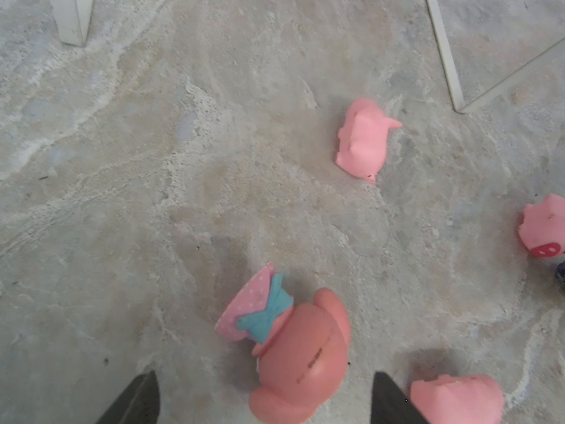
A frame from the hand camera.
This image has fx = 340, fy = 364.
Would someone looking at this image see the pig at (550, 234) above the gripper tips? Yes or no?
Yes
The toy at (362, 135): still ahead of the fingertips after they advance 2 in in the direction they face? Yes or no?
Yes
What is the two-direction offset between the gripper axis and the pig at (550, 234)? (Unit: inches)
7.6 in right and 1.4 in down
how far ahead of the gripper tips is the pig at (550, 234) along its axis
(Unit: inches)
5.0 in
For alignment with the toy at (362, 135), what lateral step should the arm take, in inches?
2.3 in right
